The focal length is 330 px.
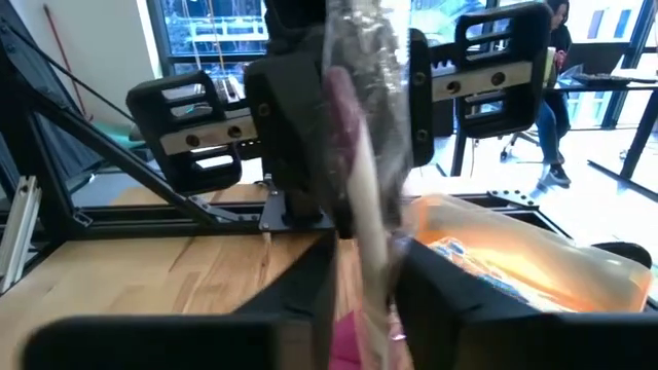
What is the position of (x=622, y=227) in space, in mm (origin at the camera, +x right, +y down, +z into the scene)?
(1908, 285, 2184)

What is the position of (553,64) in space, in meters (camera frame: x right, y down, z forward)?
(1.448, -0.801, 2.183)

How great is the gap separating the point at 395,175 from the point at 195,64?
3.543 meters

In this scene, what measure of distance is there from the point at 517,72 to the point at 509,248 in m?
0.350

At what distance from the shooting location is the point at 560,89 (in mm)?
2198

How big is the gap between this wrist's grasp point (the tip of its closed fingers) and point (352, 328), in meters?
0.244

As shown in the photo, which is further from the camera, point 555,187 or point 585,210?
point 555,187

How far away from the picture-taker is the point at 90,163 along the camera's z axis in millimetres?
2571

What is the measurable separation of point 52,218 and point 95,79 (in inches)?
119.79

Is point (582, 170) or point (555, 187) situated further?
point (582, 170)

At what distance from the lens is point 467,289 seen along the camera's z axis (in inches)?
2.57

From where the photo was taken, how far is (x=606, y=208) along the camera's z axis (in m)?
2.442

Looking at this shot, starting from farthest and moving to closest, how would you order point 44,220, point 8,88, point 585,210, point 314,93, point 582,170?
point 582,170
point 585,210
point 44,220
point 8,88
point 314,93

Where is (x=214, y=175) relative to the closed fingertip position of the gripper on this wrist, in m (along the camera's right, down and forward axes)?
(-0.073, -0.023, 0.061)

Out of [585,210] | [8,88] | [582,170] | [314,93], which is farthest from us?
[582,170]

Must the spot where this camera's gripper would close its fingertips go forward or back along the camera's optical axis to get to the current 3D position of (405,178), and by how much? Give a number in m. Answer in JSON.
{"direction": "back", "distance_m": 0.019}

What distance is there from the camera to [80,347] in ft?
0.113

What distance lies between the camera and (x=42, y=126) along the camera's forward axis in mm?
435

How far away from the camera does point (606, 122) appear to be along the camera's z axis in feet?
12.501

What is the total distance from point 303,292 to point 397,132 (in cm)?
4.7

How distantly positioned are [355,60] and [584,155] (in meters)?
4.144

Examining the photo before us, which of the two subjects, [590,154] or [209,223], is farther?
[590,154]

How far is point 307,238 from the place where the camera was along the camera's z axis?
1.631 feet

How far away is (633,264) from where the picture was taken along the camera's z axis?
342 mm

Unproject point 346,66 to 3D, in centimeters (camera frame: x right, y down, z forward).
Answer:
(0.3, -3.0, 8.4)

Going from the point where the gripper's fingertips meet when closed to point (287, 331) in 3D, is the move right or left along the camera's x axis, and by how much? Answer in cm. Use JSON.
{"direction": "left", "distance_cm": 1.6}

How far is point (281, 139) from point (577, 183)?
3.451m
